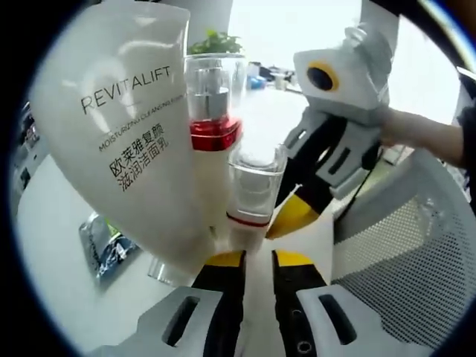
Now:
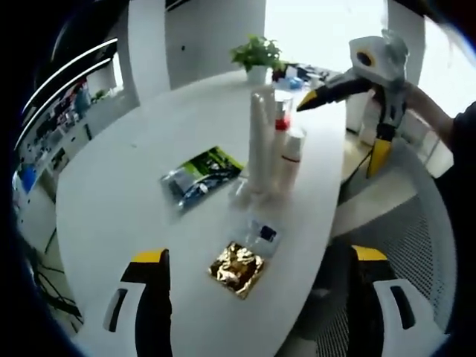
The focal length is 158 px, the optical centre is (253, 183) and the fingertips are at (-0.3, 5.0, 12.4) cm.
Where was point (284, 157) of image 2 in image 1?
[234, 217]
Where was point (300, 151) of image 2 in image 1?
[268, 203]
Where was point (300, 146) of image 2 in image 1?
[267, 193]
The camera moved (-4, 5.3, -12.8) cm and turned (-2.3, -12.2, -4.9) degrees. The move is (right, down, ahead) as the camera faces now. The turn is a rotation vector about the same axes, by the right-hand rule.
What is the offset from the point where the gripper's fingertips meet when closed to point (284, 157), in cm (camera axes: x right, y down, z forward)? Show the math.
In image 1: (234, 217)
Lens distortion: small
Without the rotation = (234, 217) rotated by (2.3, 12.2, 4.9) degrees = (265, 210)
Parallax in y = 210 - 157 = 53 px
Pixels from centre = 210 - 183 = 27 px
Depth = (focal length · move down - pixels from centre · move ahead) / parallax = (158 · 5.3 - 27 · (-12.8)) / 53 = (837.4 - (-345.6)) / 53 = 1183 / 53 = 22.3 cm
Right of the camera = (x - centre x) · depth / focal length = (284 - 253) · 22.3 / 158 = 4.4 cm
Down from the camera = (y - centre y) · depth / focal length = (157 - 183) · 22.3 / 158 = -3.7 cm
Offset = (right, down, depth) - fingertips = (4.4, -3.7, 22.3) - (-0.3, 5.0, 12.4) = (4.7, -8.7, 9.9) cm
Between the fingers? no
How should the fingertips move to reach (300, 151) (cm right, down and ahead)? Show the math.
In image 1: (268, 203)
Lens distortion: small
Without the rotation = (268, 203) rotated by (2.3, 12.2, 4.9) degrees = (301, 200)
Parallax in y = 200 - 151 = 49 px
Pixels from centre = 200 - 183 = 17 px
Depth = (focal length · move down - pixels from centre · move ahead) / parallax = (158 · 5.3 - 17 · (-12.8)) / 49 = (837.4 - (-217.6)) / 49 = 1055 / 49 = 21.5 cm
Right of the camera ≈ 6.8 cm
Down from the camera ≈ -4.6 cm
Offset = (right, down, depth) - fingertips = (6.8, -4.6, 21.5) - (-0.3, 5.0, 12.4) = (7.1, -9.6, 9.1) cm
Between the fingers? no
